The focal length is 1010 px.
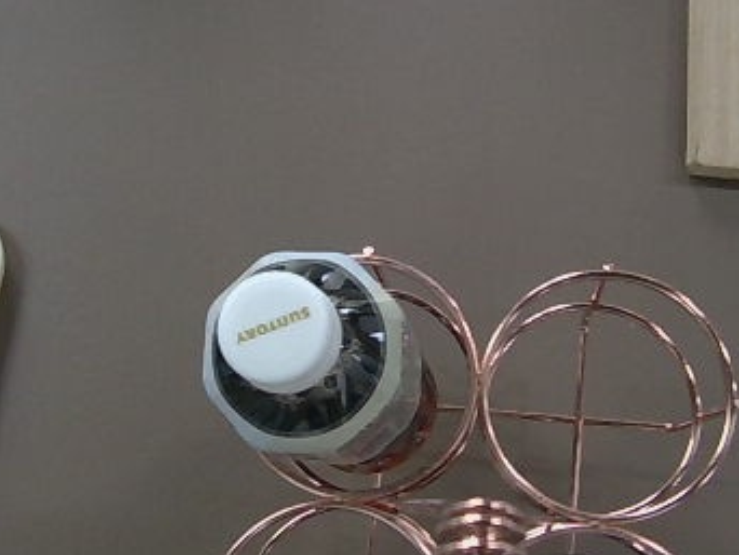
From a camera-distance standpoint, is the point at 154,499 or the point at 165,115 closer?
the point at 154,499

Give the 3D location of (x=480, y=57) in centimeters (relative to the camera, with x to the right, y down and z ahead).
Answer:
(6.1, -12.1, 55.5)

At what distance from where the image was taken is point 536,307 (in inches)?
20.45

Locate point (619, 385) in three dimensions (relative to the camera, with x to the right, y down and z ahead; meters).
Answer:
(0.127, 0.055, 0.508)

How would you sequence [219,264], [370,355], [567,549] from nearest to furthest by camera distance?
[370,355], [567,549], [219,264]

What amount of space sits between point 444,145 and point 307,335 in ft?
0.879

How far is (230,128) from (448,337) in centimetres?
16.4

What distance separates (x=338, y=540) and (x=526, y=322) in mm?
142

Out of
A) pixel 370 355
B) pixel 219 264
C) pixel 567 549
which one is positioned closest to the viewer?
pixel 370 355

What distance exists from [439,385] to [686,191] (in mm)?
169

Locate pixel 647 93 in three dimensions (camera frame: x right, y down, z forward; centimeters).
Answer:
(15.1, -10.0, 54.8)

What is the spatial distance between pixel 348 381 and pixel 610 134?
0.290 m

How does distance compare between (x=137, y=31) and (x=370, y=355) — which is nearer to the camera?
(x=370, y=355)

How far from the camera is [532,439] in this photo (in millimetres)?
502

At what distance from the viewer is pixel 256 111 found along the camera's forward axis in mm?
548

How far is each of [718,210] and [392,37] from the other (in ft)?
0.655

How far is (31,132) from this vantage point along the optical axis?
0.545 meters

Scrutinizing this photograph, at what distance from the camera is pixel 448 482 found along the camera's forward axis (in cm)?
49.5

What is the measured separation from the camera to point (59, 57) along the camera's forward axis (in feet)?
1.826

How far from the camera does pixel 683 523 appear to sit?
0.491 m

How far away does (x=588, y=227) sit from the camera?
530mm

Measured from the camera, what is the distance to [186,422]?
1.660ft

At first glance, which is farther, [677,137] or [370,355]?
[677,137]
